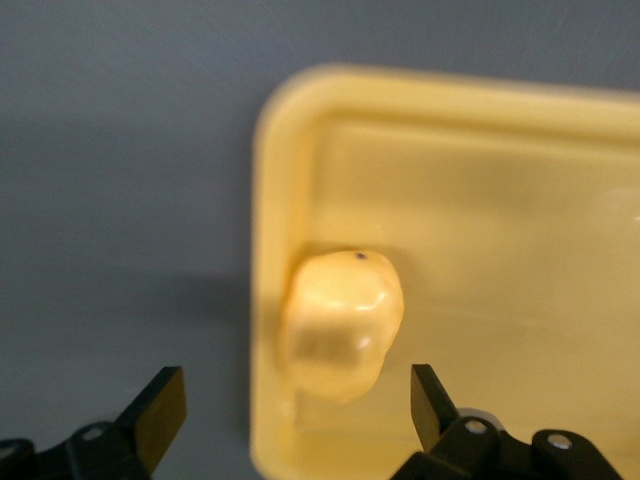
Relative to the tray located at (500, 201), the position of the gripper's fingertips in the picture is lower.
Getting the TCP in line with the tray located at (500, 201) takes 4 in right and 3 in up.
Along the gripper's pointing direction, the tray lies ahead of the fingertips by 2 in.
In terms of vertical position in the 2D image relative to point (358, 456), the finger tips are further up.
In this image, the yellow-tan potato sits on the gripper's right.
